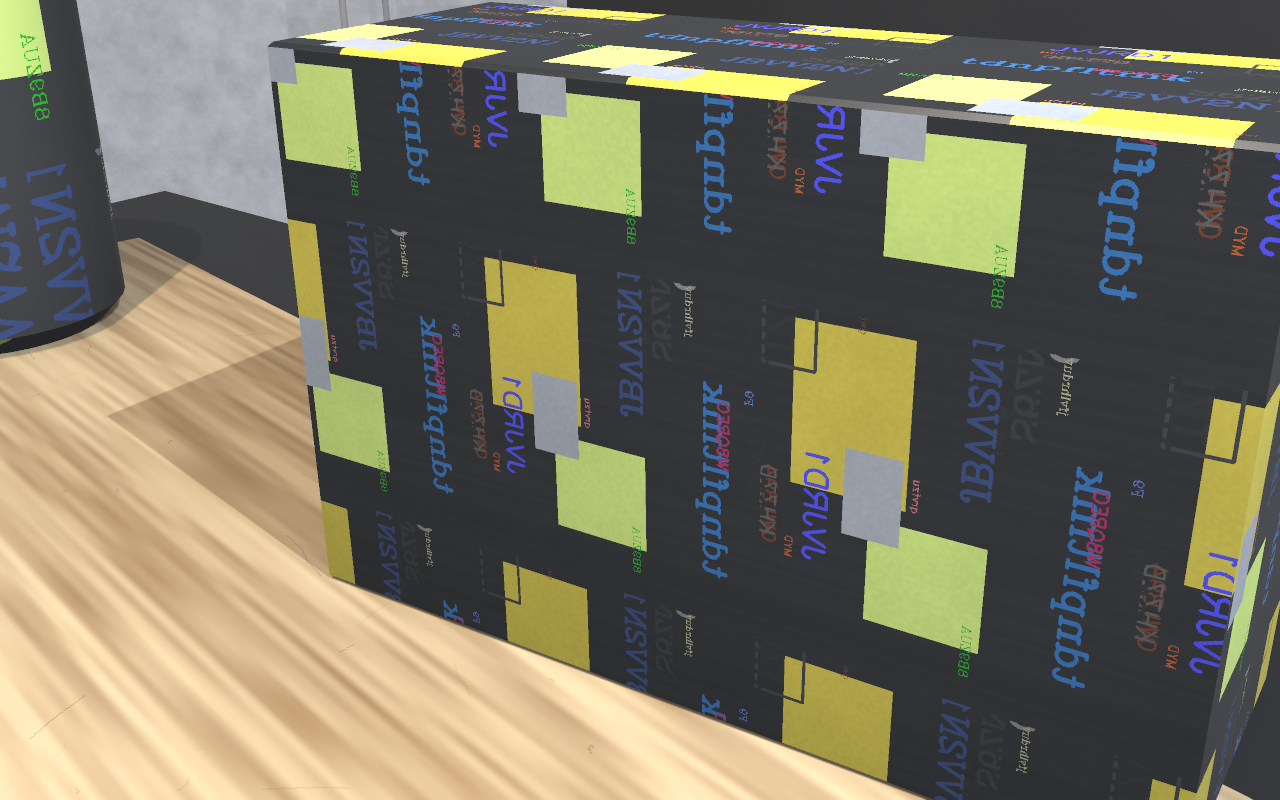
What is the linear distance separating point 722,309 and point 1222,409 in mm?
69

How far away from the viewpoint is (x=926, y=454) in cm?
19.0

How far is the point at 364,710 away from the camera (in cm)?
23.3

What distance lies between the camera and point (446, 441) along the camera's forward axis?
24.2 centimetres

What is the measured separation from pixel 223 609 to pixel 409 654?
0.041 metres

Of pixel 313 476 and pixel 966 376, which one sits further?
pixel 313 476

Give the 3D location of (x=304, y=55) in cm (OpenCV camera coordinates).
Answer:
(-5.6, -5.7, 22.9)

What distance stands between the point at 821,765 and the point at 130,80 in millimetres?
2768

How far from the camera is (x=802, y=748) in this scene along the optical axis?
0.220 metres

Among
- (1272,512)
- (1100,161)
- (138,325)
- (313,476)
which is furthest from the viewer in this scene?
(138,325)

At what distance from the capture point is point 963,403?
0.184 m

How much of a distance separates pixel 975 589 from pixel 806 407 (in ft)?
0.114

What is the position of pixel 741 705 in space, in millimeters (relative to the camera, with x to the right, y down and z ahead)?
(17, 50, 224)

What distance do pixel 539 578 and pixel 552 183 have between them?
7.1cm

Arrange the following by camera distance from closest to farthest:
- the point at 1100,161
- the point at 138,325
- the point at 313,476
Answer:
the point at 1100,161
the point at 313,476
the point at 138,325

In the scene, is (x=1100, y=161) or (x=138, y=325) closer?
(x=1100, y=161)

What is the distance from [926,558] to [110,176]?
2845 millimetres

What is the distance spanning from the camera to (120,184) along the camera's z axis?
2.780m

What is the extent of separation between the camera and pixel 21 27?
36.6 cm

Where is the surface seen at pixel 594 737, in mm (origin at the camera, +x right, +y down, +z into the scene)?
(-7, 55, 226)

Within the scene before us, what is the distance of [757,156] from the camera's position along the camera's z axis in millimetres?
188

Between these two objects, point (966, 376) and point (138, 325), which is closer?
point (966, 376)

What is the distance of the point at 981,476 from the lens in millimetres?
186
